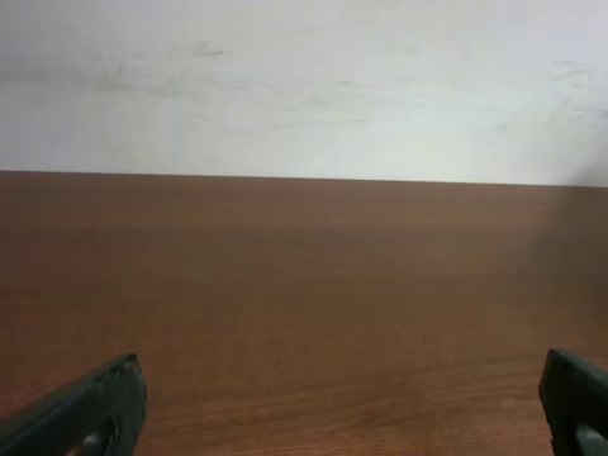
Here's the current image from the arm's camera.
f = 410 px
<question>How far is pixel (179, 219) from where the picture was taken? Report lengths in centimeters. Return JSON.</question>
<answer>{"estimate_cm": 50.8}</answer>
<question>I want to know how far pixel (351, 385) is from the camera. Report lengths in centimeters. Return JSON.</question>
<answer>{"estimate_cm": 30.8}</answer>
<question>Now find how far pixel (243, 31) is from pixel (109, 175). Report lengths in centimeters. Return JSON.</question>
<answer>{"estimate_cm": 27.1}</answer>
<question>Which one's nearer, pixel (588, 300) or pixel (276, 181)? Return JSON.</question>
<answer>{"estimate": "pixel (588, 300)"}</answer>
